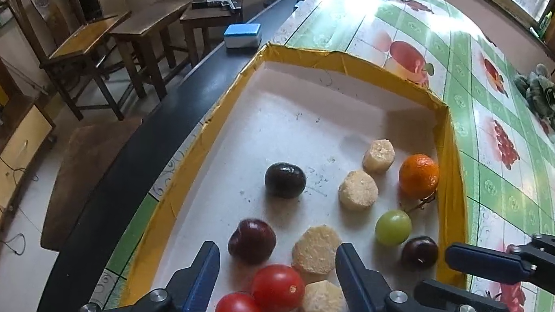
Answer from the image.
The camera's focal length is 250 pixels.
Estimate the darker plum's real width, not how big it looks in the image. Report lengths in mm.

I'd estimate 28 mm.

How far away from the viewer does the darker plum sit, in mm?

Roughly 165 mm.

